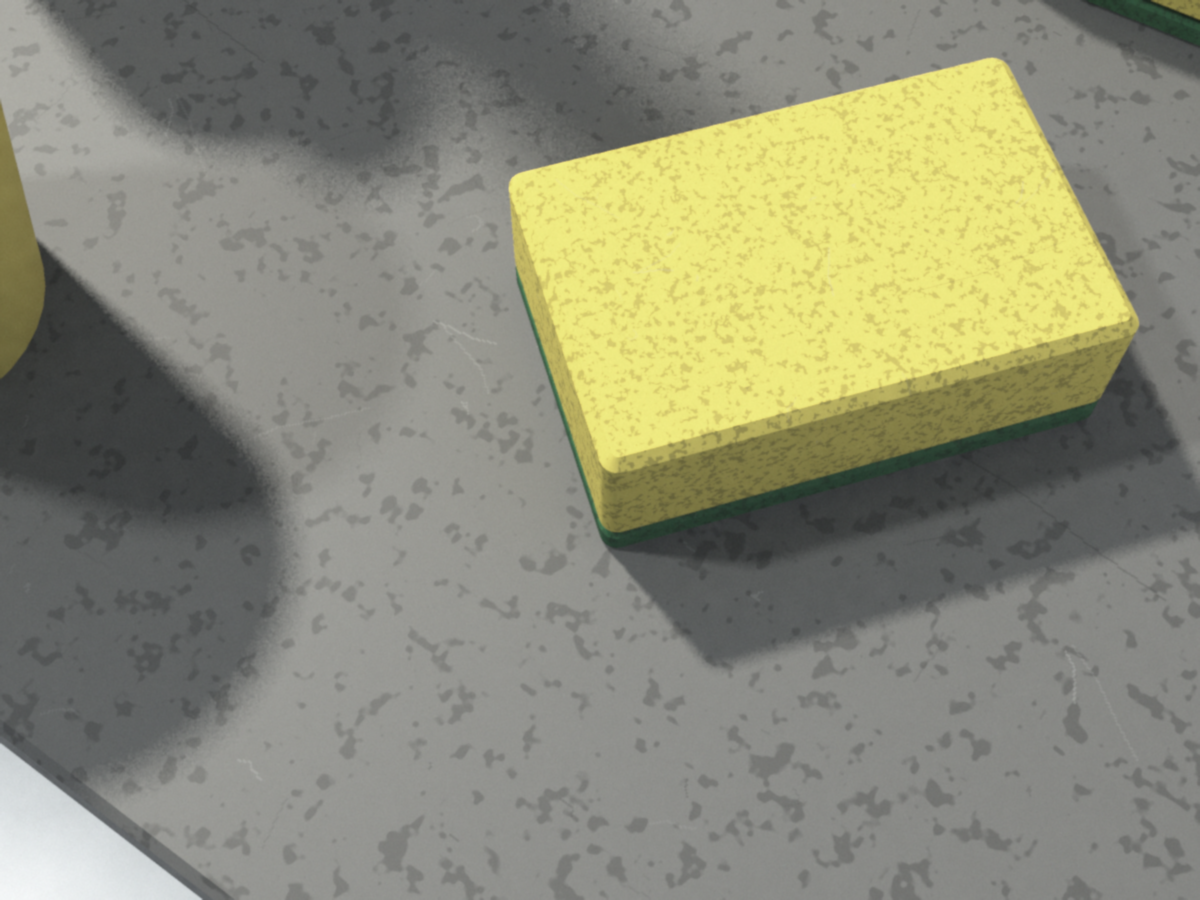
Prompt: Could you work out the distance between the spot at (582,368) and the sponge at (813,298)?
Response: about 0.042 m

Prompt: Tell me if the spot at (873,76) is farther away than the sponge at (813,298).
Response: yes

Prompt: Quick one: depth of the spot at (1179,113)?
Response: about 0.355 m

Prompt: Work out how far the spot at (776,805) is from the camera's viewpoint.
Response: about 0.289 m

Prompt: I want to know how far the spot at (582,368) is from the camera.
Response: about 0.289 m

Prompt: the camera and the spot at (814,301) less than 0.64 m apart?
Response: yes

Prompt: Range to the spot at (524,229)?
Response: about 0.303 m

